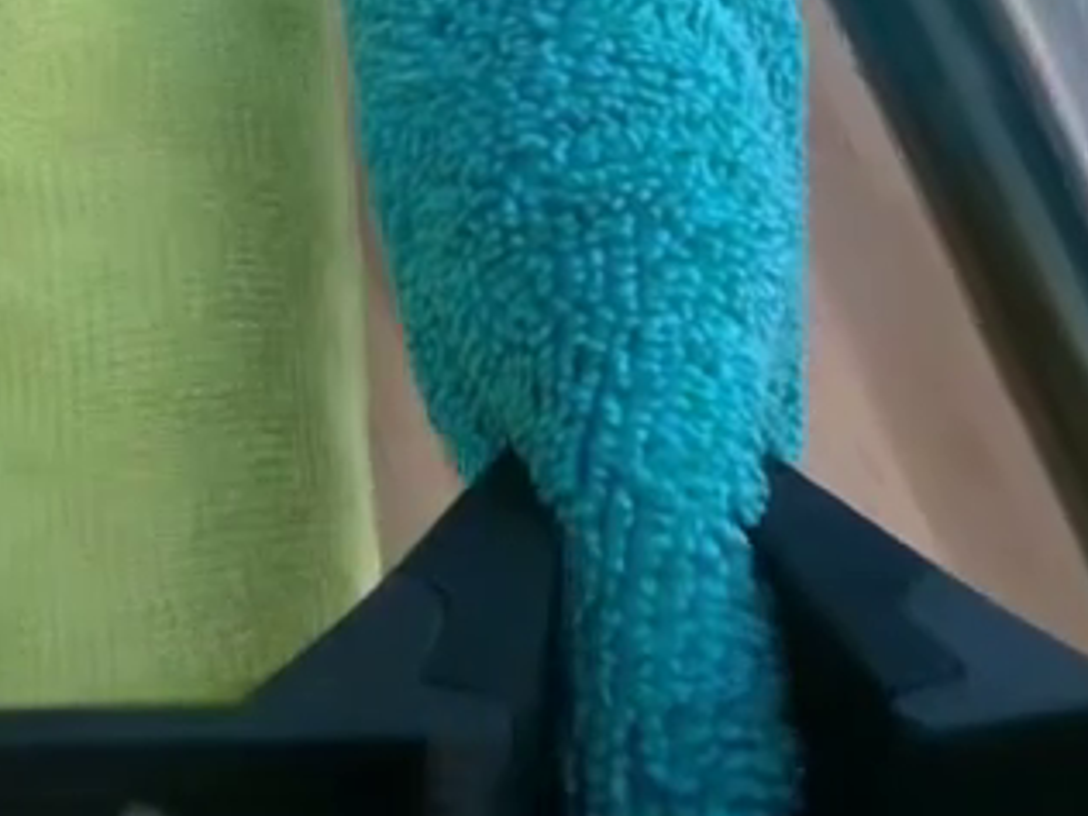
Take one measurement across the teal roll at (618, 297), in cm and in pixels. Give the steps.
True span ≈ 3.4 cm
Opposite edges: (400, 318), (804, 280)
Apparent span = √((804 - 400)² + (318 - 280)²) = 406 px
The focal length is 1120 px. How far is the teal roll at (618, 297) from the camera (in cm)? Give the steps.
Distance from the camera = focal length × true span / apparent span = 1120 × 3.4 / 406 = 9.4 cm
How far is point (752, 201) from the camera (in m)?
0.091
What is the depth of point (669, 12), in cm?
9.6
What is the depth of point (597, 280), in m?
0.085
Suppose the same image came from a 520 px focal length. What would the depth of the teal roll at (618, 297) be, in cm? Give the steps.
Distance from the camera = focal length × true span / apparent span = 520 × 3.4 / 406 = 4.4 cm
